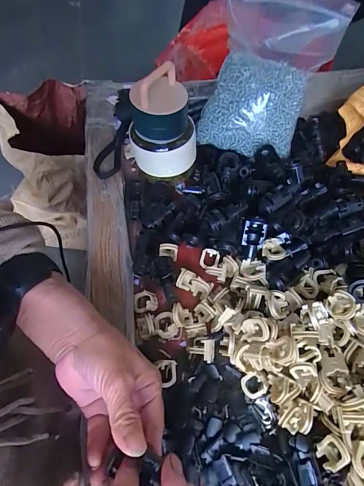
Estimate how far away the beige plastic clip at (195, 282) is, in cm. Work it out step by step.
Endpoints: (178, 276), (210, 293)
Real size ≈ 4.0 cm
Apparent size = √((210 - 178)² + (293 - 276)²) = 36 px
Focal length ≈ 290 px
Distance = focal length × real size / apparent size = 290 × 4.0 / 36 = 32.2 cm
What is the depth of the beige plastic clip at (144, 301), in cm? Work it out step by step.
Endpoints: (134, 301), (158, 301)
Real size ≈ 2.6 cm
Apparent size = 158 - 134 = 24 px
Distance = focal length × real size / apparent size = 290 × 2.6 / 24 = 31.4 cm
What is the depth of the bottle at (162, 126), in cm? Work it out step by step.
Endpoints: (160, 65), (173, 177)
Real size ≈ 13.0 cm
Apparent size = √((173 - 160)² + (177 - 65)²) = 113 px
Distance = focal length × real size / apparent size = 290 × 13.0 / 113 = 33.4 cm
